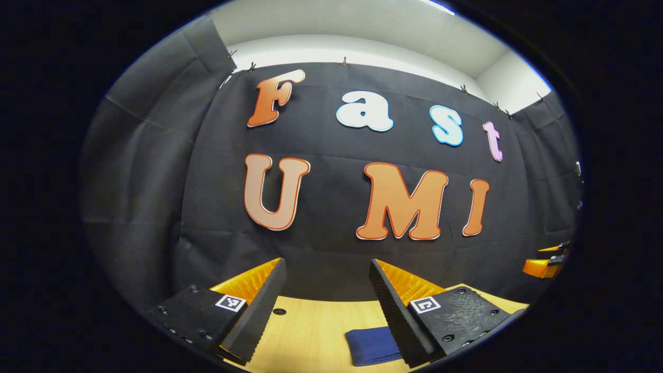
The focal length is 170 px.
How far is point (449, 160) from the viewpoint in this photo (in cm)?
71.5

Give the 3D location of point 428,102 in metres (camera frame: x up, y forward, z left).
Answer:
(0.557, 0.754, -0.565)

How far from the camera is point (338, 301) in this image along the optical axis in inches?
27.27

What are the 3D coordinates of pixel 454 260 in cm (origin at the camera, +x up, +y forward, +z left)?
(-46.6, 67.4, -69.1)

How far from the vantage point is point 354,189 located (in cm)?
68.8

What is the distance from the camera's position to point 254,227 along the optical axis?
0.707 m

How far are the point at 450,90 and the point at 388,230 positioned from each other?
42.87 inches

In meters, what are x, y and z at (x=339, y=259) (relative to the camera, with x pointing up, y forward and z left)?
(-0.361, 0.677, -0.038)

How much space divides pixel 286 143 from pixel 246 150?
211 mm

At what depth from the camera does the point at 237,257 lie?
68.4cm

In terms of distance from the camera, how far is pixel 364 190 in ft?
2.265

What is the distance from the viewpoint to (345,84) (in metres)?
0.750

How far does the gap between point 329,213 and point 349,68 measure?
0.908 metres

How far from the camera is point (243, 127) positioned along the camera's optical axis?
0.748 metres

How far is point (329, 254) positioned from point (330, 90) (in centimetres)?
89.1

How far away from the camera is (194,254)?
22.93 inches

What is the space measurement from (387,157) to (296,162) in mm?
399

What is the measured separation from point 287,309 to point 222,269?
0.402 metres
